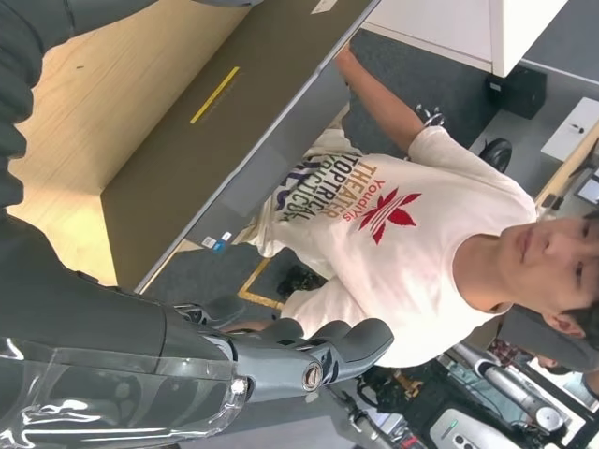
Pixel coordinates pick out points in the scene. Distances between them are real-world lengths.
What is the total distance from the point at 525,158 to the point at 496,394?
1.339 meters

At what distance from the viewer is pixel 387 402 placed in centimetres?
183.3

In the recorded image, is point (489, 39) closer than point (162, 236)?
No

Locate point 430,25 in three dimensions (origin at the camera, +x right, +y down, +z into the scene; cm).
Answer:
(15.2, -23.2, 47.2)

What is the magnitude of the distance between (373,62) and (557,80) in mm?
1205

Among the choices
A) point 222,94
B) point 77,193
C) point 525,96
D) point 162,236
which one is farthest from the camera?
point 525,96

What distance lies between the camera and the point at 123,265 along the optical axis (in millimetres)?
341

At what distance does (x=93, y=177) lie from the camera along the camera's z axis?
489 millimetres

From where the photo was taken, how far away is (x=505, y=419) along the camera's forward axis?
5.145ft

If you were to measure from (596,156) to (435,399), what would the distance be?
1682 mm

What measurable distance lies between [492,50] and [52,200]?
53.2 cm

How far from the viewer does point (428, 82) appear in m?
2.012

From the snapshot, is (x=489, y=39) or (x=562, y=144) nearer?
(x=489, y=39)

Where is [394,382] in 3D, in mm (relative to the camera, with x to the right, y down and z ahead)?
(435, 723, 1837)

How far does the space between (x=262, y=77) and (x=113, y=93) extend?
201 mm

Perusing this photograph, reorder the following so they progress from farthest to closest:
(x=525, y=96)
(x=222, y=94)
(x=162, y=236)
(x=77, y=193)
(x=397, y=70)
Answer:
1. (x=525, y=96)
2. (x=397, y=70)
3. (x=77, y=193)
4. (x=222, y=94)
5. (x=162, y=236)

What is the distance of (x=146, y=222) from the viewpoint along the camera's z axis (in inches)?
14.00

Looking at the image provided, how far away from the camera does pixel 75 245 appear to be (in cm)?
52.3

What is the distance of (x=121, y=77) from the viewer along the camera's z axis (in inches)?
17.47

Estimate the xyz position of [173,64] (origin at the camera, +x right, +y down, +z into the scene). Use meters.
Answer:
(-0.148, -0.188, 0.470)

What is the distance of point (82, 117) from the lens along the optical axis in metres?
0.443

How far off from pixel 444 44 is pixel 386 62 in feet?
4.588
